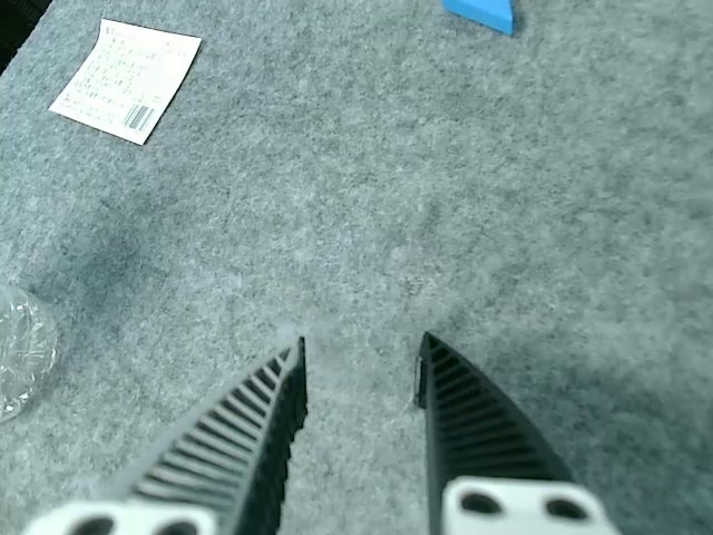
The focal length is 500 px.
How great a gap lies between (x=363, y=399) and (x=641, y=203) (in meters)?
0.111

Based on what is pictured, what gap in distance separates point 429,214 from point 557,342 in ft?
0.207

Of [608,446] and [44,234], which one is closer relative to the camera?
[608,446]

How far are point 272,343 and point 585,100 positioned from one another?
144 mm

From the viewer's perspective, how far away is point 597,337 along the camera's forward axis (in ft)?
0.507

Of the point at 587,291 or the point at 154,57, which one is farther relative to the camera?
the point at 154,57

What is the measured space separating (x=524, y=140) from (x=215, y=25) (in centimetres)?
17.7

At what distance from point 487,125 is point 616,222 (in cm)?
5.8

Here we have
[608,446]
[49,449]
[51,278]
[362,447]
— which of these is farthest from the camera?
[51,278]

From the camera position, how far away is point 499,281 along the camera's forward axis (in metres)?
0.170

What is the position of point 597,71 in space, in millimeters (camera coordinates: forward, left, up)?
(179, -86, 71)

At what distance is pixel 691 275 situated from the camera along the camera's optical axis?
15.0 cm

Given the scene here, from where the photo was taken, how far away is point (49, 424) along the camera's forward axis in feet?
0.738

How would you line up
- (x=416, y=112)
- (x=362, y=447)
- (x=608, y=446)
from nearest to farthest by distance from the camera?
(x=608, y=446) < (x=362, y=447) < (x=416, y=112)

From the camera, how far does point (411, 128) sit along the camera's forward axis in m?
0.199

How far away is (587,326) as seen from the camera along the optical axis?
0.513 feet

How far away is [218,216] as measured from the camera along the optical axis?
0.735 feet

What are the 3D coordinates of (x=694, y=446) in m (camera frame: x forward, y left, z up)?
(0.138, -0.093, -0.047)

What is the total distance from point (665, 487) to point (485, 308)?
0.230 feet

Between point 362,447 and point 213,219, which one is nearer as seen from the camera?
point 362,447

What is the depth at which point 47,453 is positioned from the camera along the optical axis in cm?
22.1

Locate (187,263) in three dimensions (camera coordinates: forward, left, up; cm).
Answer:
(22.3, 7.4, 0.4)

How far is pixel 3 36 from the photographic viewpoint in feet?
2.099
